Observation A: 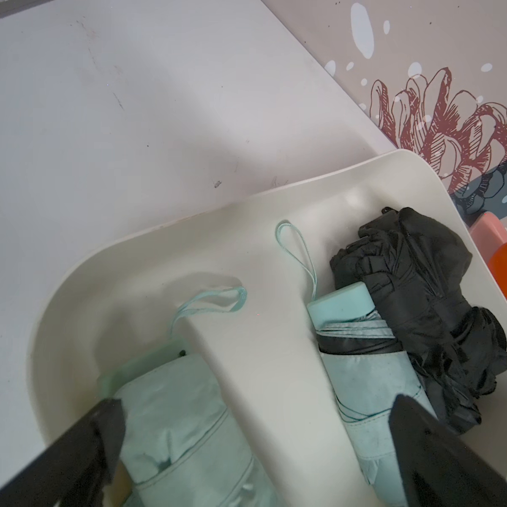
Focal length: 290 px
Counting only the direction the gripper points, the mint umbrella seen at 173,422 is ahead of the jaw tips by 3 cm.
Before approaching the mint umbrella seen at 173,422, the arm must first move 4 cm to the left and 5 cm down.
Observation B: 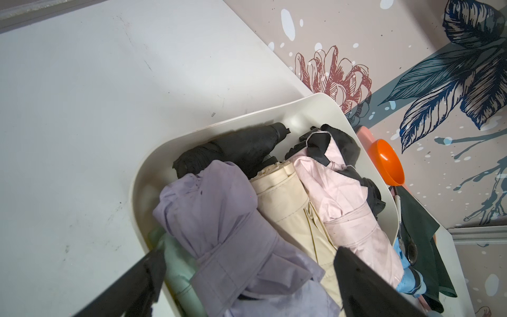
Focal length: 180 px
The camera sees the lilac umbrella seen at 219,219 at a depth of 12 cm.
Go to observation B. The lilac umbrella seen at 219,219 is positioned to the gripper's left.
